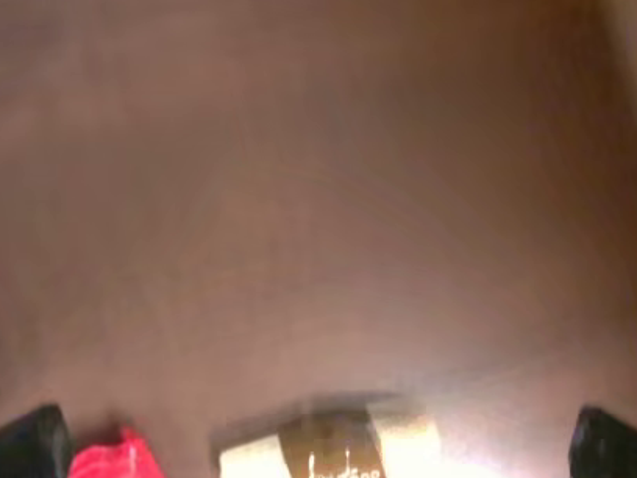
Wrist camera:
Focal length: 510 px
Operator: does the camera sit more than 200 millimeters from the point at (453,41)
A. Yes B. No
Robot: A.
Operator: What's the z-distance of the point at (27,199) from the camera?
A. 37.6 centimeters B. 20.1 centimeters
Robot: A.
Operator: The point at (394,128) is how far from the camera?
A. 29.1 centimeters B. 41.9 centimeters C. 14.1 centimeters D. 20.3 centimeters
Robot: B.
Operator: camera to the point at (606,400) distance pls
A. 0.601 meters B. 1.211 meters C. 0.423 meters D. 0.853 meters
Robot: C.
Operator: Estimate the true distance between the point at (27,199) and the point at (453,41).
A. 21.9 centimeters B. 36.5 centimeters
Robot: B.
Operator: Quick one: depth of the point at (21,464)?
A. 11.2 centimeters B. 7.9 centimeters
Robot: B.
